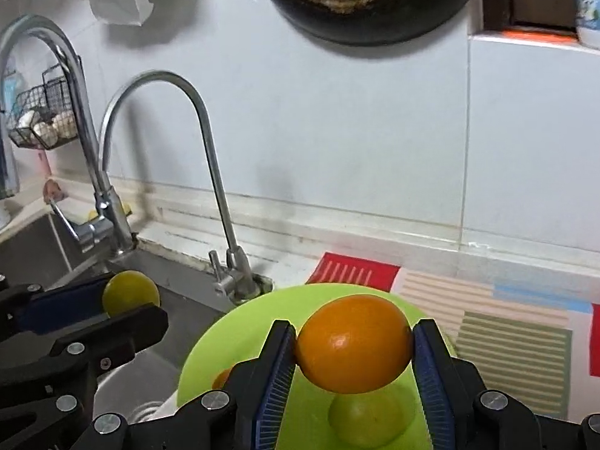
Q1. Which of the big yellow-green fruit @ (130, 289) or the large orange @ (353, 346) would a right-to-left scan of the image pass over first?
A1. the large orange

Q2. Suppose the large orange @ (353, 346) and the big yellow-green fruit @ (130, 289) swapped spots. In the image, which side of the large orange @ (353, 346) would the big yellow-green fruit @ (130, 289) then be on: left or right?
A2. right

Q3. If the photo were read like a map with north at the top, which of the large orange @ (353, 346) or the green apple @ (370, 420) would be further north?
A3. the large orange

